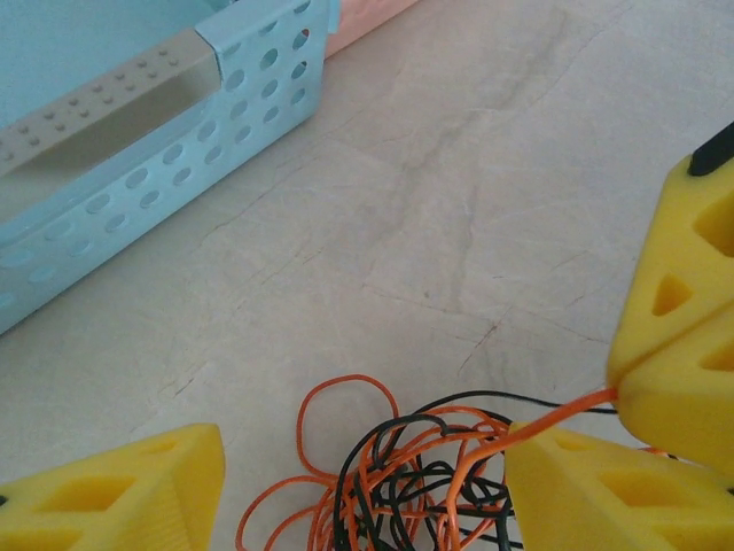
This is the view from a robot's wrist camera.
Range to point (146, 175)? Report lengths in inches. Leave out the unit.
6.0

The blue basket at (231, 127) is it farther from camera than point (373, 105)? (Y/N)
N

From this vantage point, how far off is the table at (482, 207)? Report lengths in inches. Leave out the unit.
8.3

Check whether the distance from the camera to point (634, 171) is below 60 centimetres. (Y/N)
Y

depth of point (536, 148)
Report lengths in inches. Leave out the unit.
8.9

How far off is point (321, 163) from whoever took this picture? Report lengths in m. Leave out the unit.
0.207

